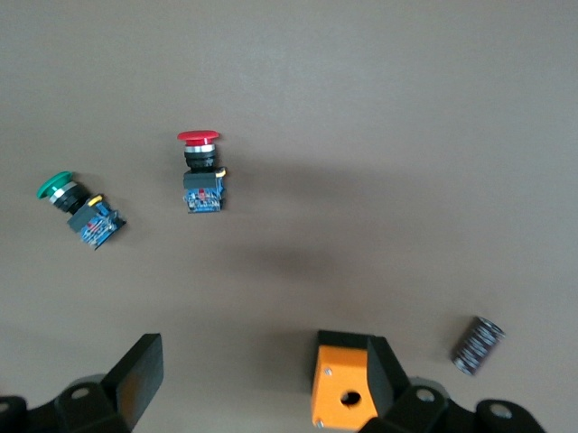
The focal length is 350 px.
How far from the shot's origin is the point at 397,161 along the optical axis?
359 millimetres

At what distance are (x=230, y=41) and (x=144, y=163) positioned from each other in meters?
0.150

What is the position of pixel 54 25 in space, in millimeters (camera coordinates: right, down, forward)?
(-223, -182, 327)

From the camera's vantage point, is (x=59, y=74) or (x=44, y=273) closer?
(x=59, y=74)

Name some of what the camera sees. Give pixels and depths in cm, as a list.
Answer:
- green-capped button (76,206): 34.9 cm
- small dark cylinder (476,345): 39.2 cm
- red button (200,170): 34.2 cm

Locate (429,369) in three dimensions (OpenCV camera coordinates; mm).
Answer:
(170, 187, 428)

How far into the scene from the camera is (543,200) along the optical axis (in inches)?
14.57

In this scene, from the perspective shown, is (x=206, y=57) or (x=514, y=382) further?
(x=514, y=382)

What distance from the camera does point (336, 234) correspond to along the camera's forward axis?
1.252 ft

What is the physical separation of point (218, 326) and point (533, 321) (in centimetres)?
37.3

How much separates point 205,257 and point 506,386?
405 mm

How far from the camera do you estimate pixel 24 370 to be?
1.410 feet

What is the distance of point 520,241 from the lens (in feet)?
1.255

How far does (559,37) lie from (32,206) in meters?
0.558

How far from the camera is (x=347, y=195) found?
1.212 feet

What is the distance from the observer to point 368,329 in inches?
16.29

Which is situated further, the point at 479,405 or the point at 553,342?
the point at 553,342

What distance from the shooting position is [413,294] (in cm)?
40.1
